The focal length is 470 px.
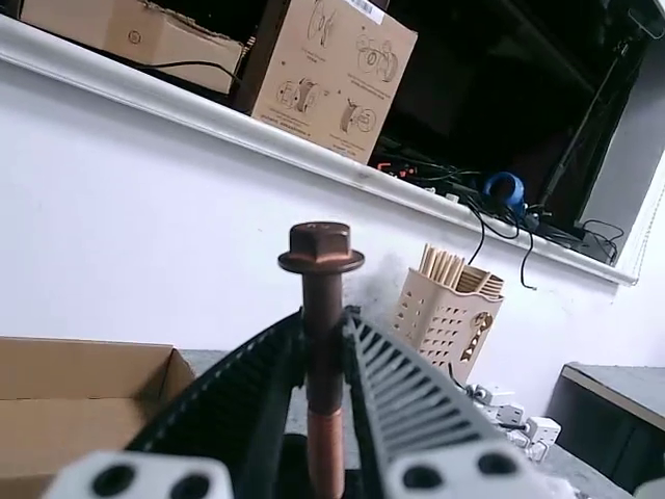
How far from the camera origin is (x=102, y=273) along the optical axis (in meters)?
0.460

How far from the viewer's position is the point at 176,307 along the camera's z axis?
0.518m

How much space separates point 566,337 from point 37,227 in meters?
1.060

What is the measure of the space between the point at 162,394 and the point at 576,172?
3.437 ft

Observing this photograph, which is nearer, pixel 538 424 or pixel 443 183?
pixel 538 424

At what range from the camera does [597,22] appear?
38.25 inches

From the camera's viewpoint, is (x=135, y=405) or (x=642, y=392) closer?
(x=135, y=405)

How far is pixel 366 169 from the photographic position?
604 millimetres

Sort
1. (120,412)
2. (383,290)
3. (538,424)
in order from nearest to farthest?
(120,412) < (538,424) < (383,290)

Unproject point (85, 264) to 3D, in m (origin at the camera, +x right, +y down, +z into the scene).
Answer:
(-0.235, 0.014, 0.448)

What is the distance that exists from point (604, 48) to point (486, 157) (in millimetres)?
372

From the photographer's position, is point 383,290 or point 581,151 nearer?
point 383,290

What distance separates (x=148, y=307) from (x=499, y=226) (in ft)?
1.941

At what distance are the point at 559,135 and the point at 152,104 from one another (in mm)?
935

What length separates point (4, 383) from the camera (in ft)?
1.102

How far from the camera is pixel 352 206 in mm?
627

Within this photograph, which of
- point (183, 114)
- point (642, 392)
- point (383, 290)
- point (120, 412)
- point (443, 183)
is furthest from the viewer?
point (642, 392)

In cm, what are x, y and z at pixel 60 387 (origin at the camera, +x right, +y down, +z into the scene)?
(-20.9, 10.5, 36.0)

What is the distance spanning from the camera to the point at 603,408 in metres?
1.092

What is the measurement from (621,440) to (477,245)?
25.13 inches

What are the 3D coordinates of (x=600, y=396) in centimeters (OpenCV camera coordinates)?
(61.8, 34.1, 109.0)

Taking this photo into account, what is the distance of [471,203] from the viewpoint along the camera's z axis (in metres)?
0.795

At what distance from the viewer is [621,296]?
46.03 inches
